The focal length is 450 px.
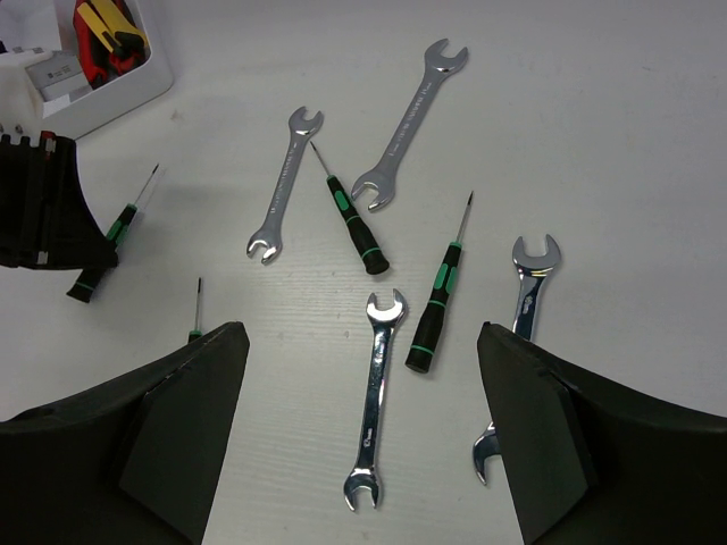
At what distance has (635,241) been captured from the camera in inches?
11.95

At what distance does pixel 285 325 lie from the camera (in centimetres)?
34.2

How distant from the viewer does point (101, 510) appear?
0.070 meters

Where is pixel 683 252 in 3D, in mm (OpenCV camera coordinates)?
(215, -12, 294)

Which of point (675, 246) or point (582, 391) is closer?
point (582, 391)

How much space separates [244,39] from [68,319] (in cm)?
33.3

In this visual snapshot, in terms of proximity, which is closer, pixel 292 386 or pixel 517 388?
pixel 517 388

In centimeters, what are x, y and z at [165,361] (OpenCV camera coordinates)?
(-4.6, 2.2, 10.6)

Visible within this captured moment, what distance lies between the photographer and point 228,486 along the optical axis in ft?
1.011

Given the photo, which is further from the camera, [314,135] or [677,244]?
[314,135]

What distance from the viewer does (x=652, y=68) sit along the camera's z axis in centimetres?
34.9

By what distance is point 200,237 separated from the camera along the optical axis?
39.3cm

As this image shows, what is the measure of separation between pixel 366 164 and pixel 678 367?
0.265 metres

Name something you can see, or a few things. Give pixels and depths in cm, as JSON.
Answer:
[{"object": "wrenches", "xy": [375, 397], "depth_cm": 30.5}]

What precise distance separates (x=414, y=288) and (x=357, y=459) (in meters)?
0.123

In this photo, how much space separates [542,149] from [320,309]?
211mm

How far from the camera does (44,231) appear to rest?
0.314 meters

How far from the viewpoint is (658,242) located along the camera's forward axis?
300 millimetres
